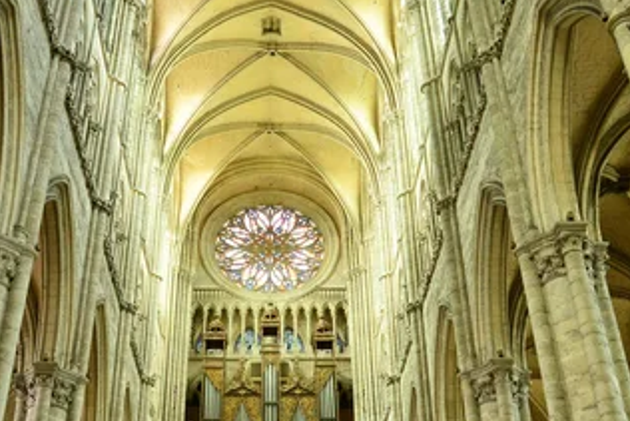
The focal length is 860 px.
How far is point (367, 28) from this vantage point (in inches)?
982

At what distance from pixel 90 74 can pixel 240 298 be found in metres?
16.5

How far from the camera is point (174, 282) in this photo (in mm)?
29221

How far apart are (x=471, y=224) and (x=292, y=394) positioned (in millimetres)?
15547

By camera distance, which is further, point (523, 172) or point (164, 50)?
point (164, 50)

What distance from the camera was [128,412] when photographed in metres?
20.8

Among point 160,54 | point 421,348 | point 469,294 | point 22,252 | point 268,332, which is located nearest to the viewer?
point 22,252

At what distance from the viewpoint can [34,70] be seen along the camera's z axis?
11.5 m

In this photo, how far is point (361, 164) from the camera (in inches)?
1170

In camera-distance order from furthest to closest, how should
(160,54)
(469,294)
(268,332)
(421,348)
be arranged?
1. (268,332)
2. (160,54)
3. (421,348)
4. (469,294)

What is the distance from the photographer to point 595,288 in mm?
10119

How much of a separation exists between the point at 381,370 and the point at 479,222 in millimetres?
13250

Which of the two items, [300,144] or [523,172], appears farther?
[300,144]

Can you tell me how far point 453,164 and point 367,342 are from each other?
1351 cm

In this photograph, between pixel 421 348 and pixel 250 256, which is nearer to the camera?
pixel 421 348

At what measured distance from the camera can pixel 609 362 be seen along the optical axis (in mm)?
9270

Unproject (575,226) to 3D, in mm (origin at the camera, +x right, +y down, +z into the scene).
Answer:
(3128, 199, 10479)

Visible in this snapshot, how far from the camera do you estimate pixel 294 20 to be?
2635cm

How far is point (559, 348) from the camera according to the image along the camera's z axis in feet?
32.6

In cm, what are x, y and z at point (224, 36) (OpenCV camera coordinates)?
(-279, -529, 2634)

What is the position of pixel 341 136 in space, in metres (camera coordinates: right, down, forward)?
(0.89, -2.48, 29.15)

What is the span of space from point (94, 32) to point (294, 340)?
54.4ft

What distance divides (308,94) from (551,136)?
1815 centimetres
